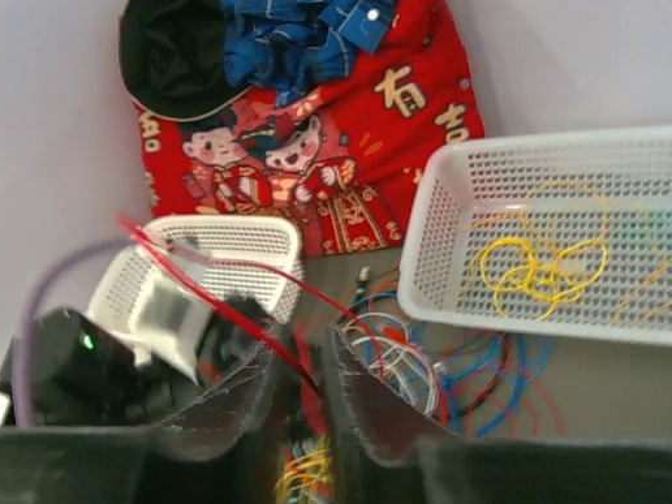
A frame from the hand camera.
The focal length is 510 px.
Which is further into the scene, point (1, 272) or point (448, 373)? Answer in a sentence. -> Depth comparison of point (1, 272) and point (448, 373): the farther is point (1, 272).
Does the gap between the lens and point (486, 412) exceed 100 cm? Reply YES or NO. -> NO
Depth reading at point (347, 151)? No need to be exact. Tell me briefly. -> The camera depth at point (347, 151) is 73 cm.
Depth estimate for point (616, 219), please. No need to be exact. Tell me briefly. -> The distance between the lens and point (616, 219) is 67 cm.
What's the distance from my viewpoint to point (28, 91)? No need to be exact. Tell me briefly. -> Along the camera's viewing axis, point (28, 91) is 79 cm out.
